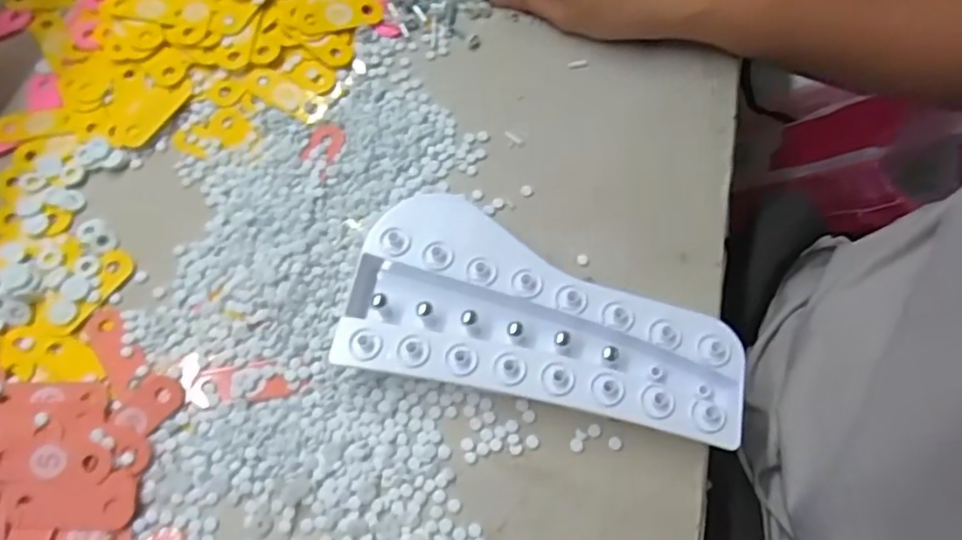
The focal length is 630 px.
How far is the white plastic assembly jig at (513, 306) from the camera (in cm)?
37.5
